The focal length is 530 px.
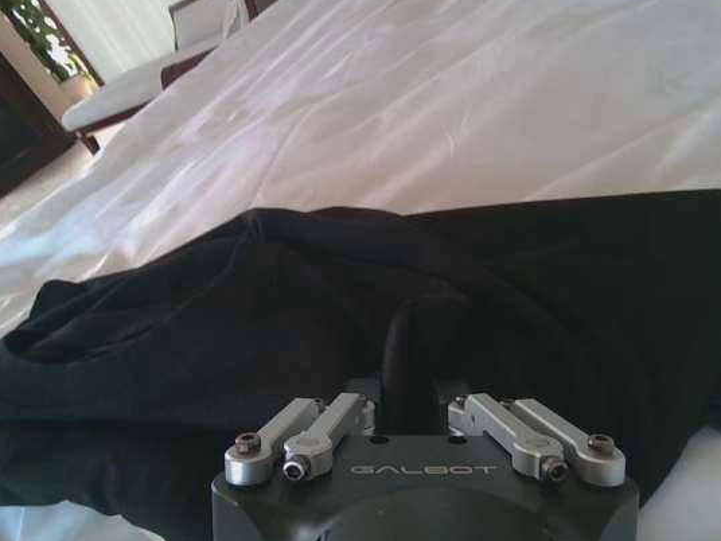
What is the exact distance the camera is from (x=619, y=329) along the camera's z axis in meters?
0.206

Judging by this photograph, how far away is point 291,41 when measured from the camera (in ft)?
3.036

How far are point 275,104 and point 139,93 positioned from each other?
2839 millimetres

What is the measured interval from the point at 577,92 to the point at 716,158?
0.121 metres

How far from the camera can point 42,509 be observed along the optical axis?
10.77 inches

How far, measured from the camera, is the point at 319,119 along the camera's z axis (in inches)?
20.36

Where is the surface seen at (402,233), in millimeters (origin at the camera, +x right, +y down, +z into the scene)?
(23, -20, 280)

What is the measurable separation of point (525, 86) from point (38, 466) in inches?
15.71

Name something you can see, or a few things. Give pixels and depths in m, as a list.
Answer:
- duvet (521, 92): 0.401 m
- T-shirt (226, 333): 0.263 m

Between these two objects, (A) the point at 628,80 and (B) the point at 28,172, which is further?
(B) the point at 28,172

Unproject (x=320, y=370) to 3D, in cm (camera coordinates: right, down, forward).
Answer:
(-1.8, 4.5, 23.8)

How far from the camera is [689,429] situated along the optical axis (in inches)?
6.91

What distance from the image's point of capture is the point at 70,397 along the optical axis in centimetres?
28.4

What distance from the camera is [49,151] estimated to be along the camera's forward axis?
4.298m

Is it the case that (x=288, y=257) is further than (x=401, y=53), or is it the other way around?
(x=401, y=53)

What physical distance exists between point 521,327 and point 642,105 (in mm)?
210

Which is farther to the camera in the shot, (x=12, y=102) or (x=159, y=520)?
(x=12, y=102)

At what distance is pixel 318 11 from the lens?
1.016 metres
